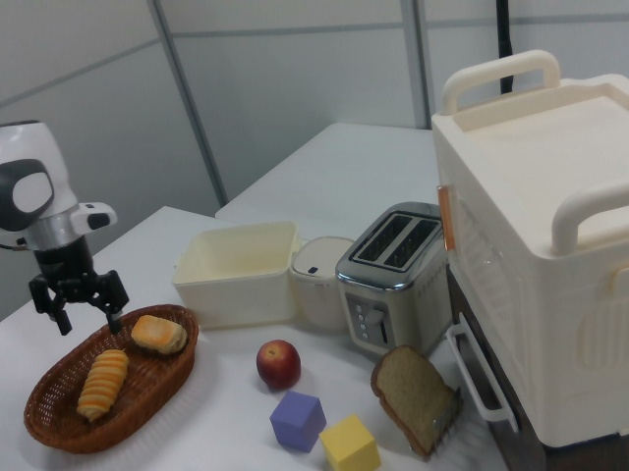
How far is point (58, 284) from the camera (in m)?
0.92
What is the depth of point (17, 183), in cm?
75.4
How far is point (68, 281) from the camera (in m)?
0.92
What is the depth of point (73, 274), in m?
0.89
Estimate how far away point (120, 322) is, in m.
0.95
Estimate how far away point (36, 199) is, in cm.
78.3
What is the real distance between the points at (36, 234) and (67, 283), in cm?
10.4
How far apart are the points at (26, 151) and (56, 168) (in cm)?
5.2
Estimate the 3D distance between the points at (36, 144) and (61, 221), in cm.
11.3
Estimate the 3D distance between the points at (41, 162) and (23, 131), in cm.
4.6
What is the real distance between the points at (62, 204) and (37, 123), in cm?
11.7
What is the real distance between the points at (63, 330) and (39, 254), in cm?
15.3
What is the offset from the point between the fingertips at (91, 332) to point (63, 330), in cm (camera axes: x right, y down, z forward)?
-4.5, -0.4, -0.2
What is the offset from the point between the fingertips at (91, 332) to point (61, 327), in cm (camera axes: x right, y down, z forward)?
-4.7, -0.9, -0.5
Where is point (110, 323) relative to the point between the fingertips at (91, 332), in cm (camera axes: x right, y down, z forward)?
4.1, -1.9, -3.0
